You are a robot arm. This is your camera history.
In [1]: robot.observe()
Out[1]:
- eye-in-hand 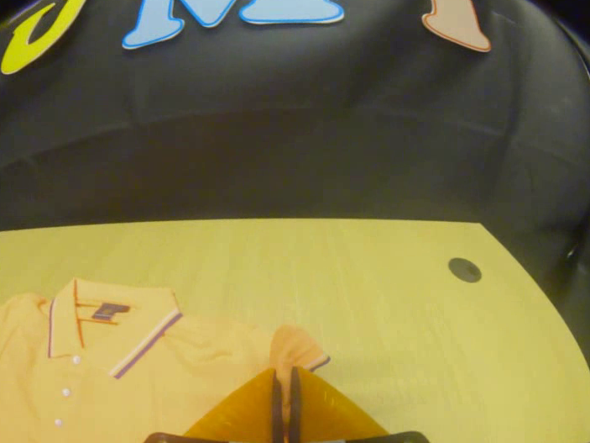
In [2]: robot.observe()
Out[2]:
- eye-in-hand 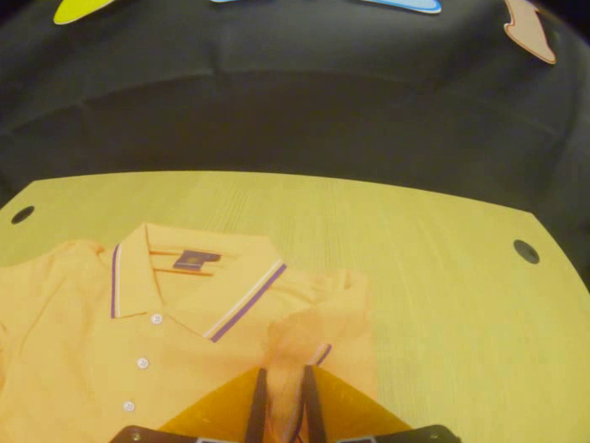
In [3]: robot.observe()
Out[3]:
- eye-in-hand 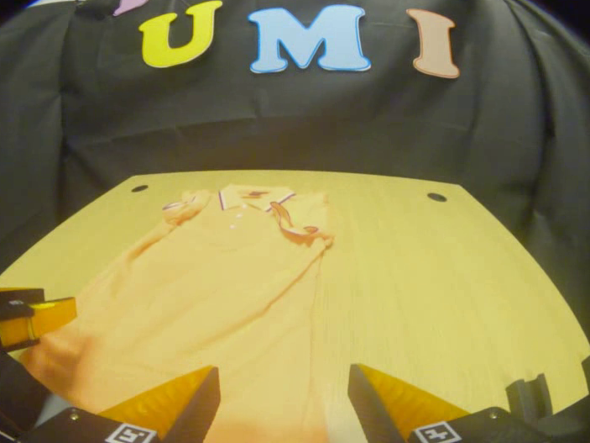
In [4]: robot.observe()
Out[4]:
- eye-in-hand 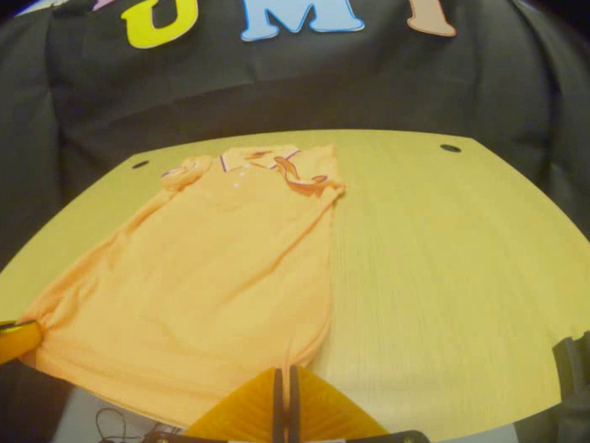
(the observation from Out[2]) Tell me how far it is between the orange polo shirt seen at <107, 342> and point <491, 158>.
23.3 inches

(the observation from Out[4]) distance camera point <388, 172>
17.9 inches

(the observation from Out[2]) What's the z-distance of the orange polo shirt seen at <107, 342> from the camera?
6.0 inches

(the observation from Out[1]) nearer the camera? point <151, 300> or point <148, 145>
point <151, 300>

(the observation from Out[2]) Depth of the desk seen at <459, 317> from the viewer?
8.0 inches

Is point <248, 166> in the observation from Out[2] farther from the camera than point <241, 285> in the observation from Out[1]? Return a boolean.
true

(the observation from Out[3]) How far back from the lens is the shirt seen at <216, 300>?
12.3 inches

